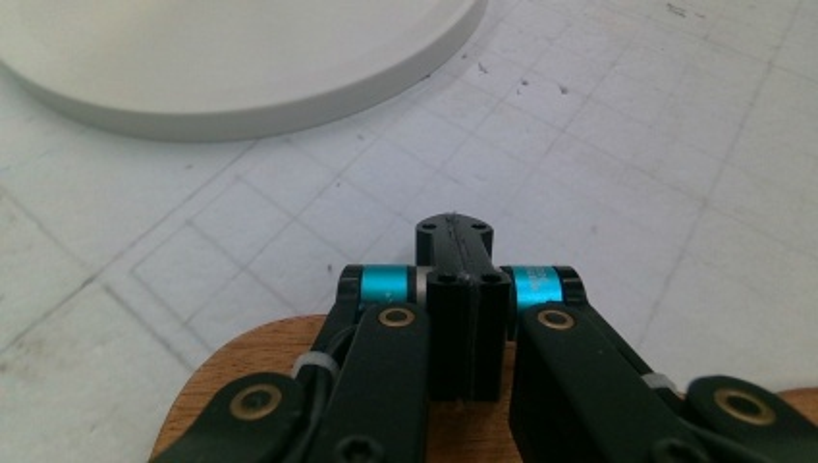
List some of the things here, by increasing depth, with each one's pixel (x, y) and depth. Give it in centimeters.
brown wooden board: [467, 433]; 8.2 cm
white round plate: [174, 70]; 13.7 cm

